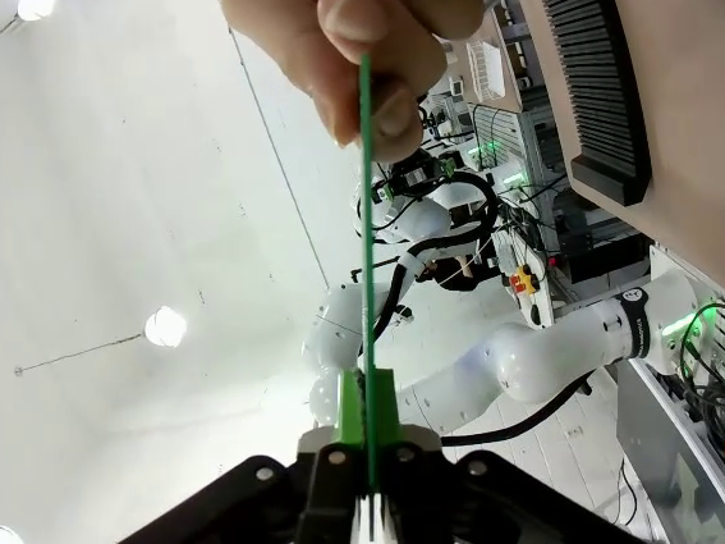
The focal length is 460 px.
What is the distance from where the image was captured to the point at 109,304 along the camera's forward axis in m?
5.279

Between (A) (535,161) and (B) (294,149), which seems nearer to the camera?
(A) (535,161)

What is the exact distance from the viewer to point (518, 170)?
1.725 m

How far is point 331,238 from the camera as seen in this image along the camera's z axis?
5281mm

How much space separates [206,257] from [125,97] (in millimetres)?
2179

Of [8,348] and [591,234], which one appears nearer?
[591,234]

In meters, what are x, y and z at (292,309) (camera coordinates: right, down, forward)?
(-0.869, 0.460, 5.621)

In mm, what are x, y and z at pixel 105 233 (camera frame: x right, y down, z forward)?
(-3227, -479, 5138)

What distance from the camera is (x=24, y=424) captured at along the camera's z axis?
137.81 inches

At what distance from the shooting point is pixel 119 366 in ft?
16.780

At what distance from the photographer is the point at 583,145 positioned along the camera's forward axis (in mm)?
639

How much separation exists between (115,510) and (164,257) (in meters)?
3.079

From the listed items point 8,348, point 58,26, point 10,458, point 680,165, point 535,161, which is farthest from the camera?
point 58,26

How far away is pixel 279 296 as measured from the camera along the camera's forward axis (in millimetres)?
5558

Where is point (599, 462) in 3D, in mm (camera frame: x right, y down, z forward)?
(1541, 1237, 2536)

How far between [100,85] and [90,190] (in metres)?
1.303

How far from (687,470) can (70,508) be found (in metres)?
4.683

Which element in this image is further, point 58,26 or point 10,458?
point 58,26

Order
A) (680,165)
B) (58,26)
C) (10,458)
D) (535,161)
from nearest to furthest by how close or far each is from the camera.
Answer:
(680,165), (535,161), (10,458), (58,26)

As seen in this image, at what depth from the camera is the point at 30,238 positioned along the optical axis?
14.013ft

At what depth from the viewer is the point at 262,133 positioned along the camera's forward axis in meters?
4.817

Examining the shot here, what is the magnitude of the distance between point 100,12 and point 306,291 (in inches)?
170.05

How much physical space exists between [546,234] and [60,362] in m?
4.929
